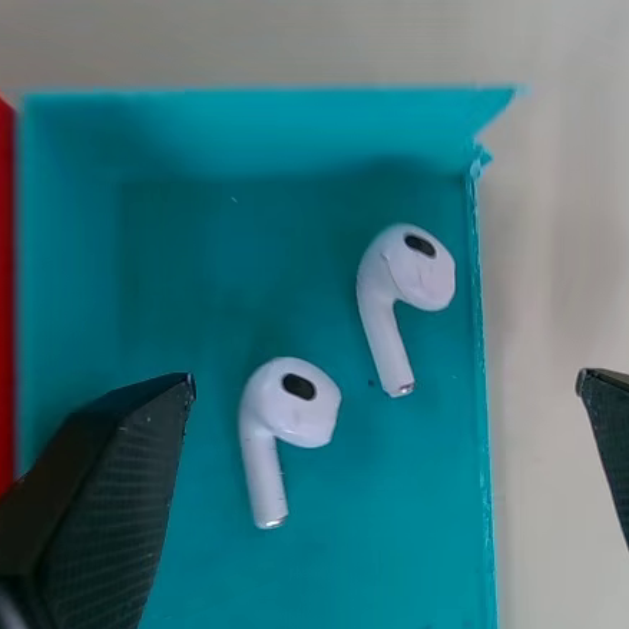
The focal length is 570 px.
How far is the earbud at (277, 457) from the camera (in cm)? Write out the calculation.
Actual size ≈ 3.8 cm
Edge pixels: (260, 526), (301, 360)
Apparent size = √((301 − 260)² + (526 − 360)²) = 171 px
Depth = focal length × actual size / apparent size = 570 × 3.8 / 171 = 12.7 cm
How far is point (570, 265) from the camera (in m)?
0.143
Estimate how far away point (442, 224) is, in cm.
14.0
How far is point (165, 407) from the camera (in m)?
0.087
